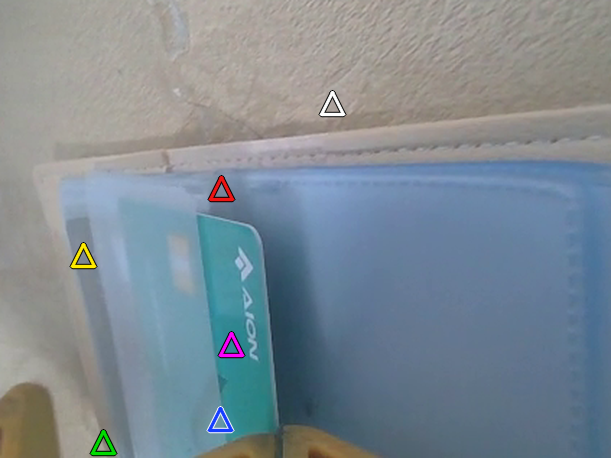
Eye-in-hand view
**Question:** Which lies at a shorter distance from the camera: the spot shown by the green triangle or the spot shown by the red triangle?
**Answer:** spot shown by the red triangle

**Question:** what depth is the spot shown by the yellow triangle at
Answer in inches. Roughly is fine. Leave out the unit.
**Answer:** 6

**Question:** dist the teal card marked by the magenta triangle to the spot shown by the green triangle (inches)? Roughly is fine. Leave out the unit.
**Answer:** 5

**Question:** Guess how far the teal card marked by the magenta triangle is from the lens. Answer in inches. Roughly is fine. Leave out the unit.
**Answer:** 4

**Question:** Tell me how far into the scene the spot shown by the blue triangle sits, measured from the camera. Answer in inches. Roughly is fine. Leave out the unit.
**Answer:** 4

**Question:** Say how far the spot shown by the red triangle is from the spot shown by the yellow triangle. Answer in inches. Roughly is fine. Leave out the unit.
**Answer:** 3

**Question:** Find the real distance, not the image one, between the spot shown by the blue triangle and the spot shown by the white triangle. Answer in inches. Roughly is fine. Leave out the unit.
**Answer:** 3

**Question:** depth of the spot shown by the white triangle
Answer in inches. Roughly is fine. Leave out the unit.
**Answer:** 3

